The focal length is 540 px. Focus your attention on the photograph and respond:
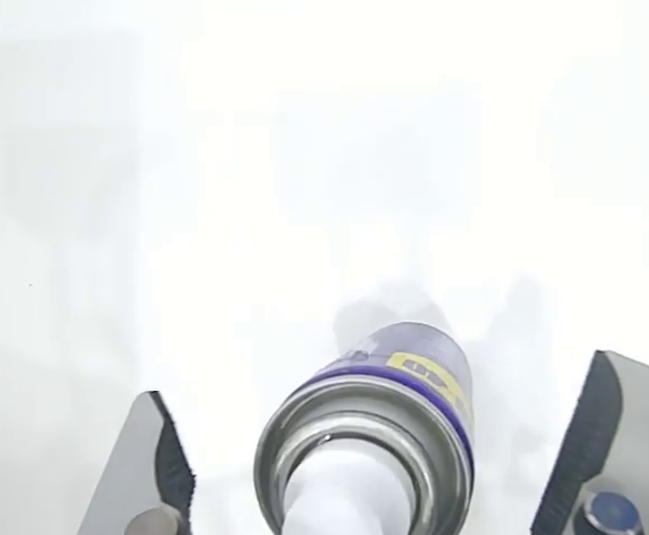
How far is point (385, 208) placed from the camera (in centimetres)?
18.7

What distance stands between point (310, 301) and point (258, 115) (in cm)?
6.6

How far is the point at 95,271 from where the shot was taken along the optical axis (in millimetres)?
217

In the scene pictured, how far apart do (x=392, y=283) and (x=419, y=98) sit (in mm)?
62

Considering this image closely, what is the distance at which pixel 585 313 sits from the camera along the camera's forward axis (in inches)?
6.74

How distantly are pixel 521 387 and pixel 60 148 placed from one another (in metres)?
0.189

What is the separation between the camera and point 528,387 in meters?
0.177

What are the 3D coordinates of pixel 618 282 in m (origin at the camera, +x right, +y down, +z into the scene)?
(0.095, 0.006, 0.168)

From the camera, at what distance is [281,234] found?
0.644 ft

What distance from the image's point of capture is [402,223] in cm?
18.5

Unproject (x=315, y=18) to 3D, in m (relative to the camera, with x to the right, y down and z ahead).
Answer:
(-0.004, -0.079, 0.191)

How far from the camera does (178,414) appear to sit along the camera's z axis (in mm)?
211

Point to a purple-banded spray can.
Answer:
[378, 447]

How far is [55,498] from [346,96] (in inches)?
7.93

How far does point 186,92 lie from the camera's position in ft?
0.666
